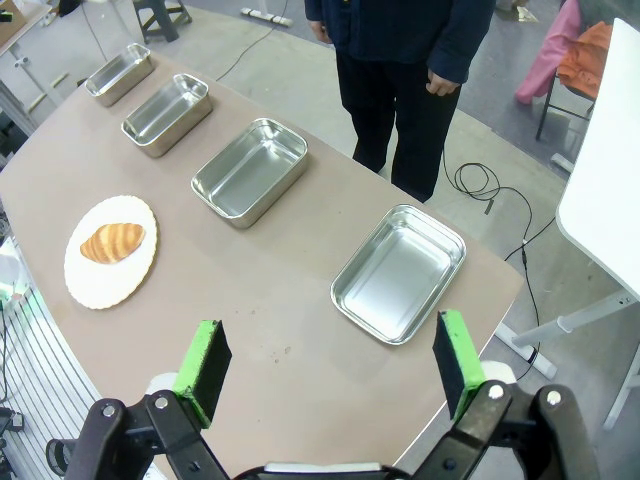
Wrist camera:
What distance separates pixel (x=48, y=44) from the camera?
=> 187.5 centimeters
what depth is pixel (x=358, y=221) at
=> 56.9 centimeters
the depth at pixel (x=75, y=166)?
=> 70.0 centimeters
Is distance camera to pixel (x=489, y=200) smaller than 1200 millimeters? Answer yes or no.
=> no
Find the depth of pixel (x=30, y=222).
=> 65.6 centimeters
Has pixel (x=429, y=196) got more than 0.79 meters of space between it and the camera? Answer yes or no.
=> yes
